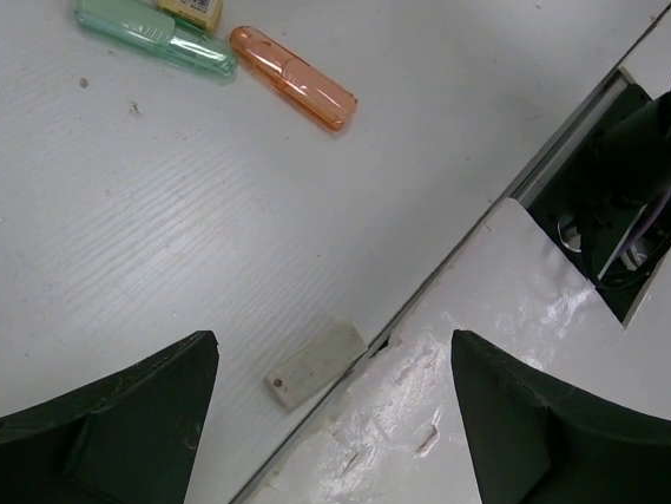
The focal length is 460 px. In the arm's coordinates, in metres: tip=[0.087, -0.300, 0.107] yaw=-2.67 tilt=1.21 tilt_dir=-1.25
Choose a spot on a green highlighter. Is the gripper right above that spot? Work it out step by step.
Green highlighter: at (131, 23)
Spot straight below the gripper: (272, 372)
Gap right in the picture: about -0.087 m
Gap up in the picture: about 0.180 m
Picture right, in the arm's axes = (cos(yaw), sin(yaw)) = (cos(-2.67), sin(-2.67)) = (-0.891, -0.454)
Picture up, in the arm's axes = (-sin(yaw), cos(yaw)) = (0.454, -0.891)
Move = gap right * picture right + gap up * picture up = -0.087 * (-0.891, -0.454) + 0.180 * (0.454, -0.891) = (0.159, -0.121) m
Goal = tip + move = (0.087, -0.300) + (0.159, -0.121) = (0.246, -0.421) m
Length of the move = sqrt(0.159^2 + (-0.121)^2) = 0.200 m
Lined up (within 0.02 m)? 0.200 >= 0.02, so no
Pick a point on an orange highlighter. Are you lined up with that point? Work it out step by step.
Orange highlighter: at (302, 85)
Spot straight below the gripper: (272, 372)
Gap right in the picture: about 0.008 m
Gap up in the picture: about 0.169 m
Picture right, in the arm's axes = (cos(yaw), sin(yaw)) = (cos(-2.67), sin(-2.67)) = (-0.891, -0.454)
Picture up, in the arm's axes = (-sin(yaw), cos(yaw)) = (0.454, -0.891)
Move = gap right * picture right + gap up * picture up = 0.008 * (-0.891, -0.454) + 0.169 * (0.454, -0.891) = (0.070, -0.154) m
Goal = tip + move = (0.087, -0.300) + (0.070, -0.154) = (0.157, -0.454) m
Length of the move = sqrt(0.070^2 + (-0.154)^2) = 0.169 m
Lined up (within 0.02 m)? 0.169 >= 0.02, so no
